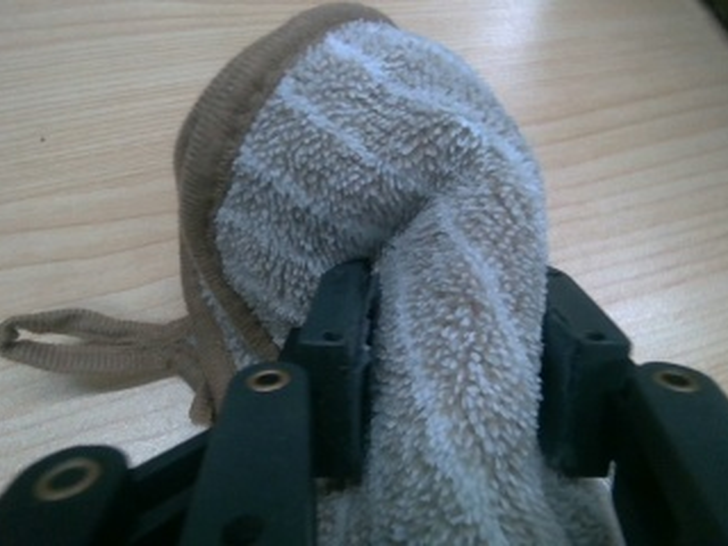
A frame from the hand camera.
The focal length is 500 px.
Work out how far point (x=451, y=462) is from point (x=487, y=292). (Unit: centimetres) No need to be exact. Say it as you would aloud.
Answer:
Three centimetres.
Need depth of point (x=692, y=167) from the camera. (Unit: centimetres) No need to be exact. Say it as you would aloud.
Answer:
Seventeen centimetres.
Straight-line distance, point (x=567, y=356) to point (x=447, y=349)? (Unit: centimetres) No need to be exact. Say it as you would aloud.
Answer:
Two centimetres.
